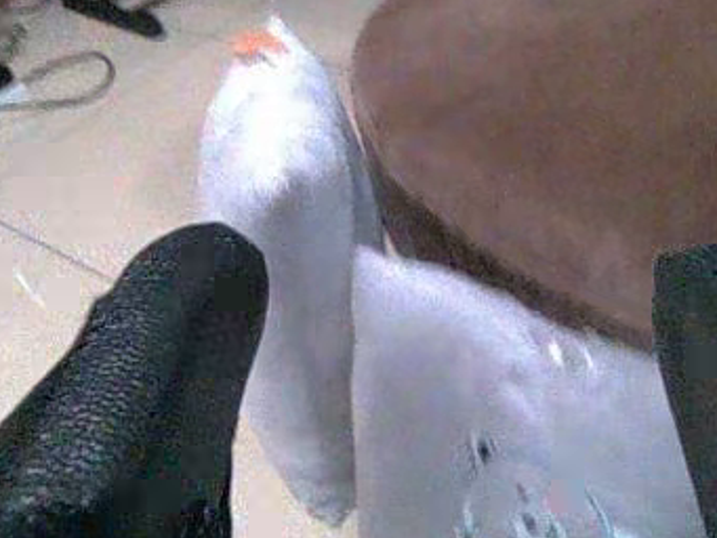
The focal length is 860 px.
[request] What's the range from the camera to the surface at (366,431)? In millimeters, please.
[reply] Around 533mm.
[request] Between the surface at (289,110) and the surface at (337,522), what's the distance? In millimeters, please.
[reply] Approximately 398mm.
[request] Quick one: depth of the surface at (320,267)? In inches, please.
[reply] About 25.8in.
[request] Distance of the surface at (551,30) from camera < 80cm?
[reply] Yes.
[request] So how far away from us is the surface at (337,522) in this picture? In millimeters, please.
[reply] It's 827mm away.
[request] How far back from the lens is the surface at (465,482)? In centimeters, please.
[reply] Around 45.4cm.
